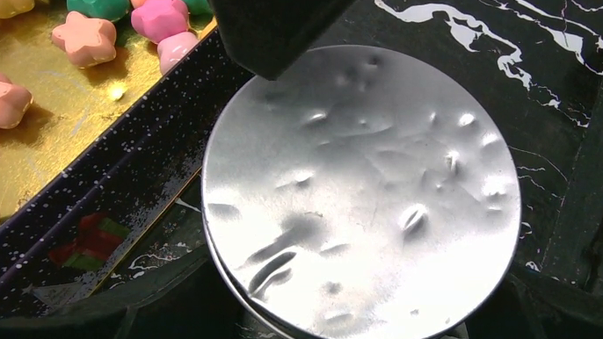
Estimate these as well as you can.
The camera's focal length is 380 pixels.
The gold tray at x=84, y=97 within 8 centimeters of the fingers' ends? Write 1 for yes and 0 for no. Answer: 0
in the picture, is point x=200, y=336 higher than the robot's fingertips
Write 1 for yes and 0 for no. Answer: 0
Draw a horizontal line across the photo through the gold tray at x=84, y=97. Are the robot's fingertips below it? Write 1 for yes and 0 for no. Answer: 1
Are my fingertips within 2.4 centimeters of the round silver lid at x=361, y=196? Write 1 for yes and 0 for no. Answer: 0
